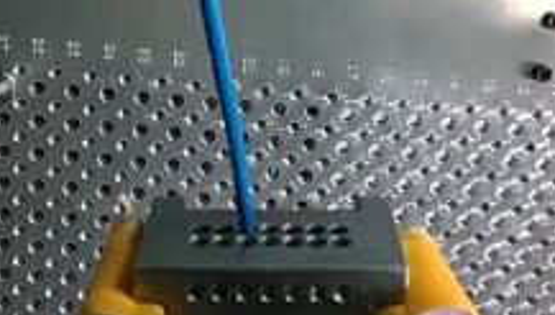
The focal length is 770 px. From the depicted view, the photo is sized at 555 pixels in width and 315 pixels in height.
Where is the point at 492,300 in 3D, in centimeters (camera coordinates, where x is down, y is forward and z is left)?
(9.0, 49.3, -13.6)

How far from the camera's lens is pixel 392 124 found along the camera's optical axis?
17.84 inches

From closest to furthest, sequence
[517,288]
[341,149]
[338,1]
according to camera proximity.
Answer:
[338,1] < [341,149] < [517,288]

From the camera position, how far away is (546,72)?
0.44m

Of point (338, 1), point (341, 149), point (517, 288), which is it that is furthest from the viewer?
point (517, 288)

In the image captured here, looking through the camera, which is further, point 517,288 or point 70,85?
point 517,288

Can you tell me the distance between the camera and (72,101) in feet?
1.45

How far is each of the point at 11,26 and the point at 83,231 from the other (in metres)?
0.13

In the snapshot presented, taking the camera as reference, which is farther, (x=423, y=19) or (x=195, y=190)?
(x=195, y=190)

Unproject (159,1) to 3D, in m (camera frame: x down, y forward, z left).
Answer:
(-0.087, 0.426, 0.066)

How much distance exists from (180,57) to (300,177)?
102 millimetres

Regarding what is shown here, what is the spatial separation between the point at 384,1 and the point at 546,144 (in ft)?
0.43

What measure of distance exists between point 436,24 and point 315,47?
0.225 feet

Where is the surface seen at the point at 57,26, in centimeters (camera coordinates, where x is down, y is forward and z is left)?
(-7.3, 42.9, 12.4)

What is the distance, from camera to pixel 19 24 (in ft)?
1.40

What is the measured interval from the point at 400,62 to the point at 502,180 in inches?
3.82

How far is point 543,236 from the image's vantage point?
0.48 m

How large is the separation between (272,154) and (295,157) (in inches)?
0.59

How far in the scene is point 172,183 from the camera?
46.1 cm

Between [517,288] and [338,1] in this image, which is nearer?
[338,1]

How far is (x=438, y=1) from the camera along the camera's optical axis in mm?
431

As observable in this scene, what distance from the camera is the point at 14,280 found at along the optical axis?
47.7cm

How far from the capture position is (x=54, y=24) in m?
0.43
